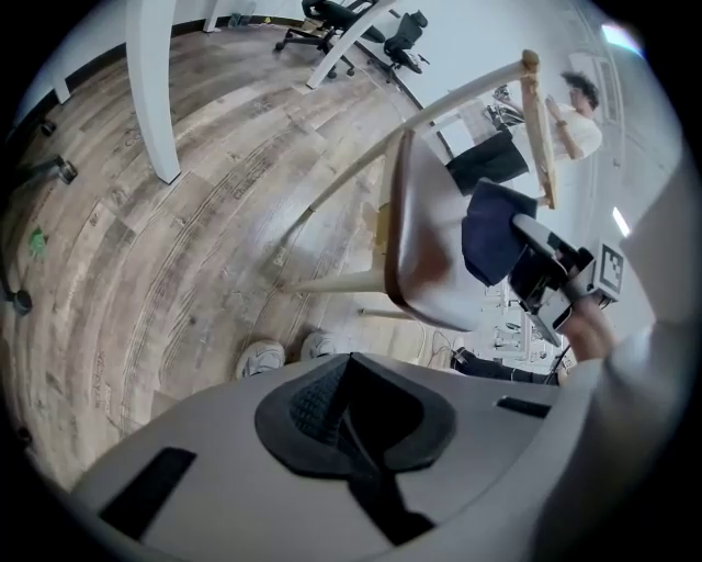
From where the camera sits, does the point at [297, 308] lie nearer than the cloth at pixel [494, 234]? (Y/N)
N
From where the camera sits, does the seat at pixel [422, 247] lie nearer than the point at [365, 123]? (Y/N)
Y
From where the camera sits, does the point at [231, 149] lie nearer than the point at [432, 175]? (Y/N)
N
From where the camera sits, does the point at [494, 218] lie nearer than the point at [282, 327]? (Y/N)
Y
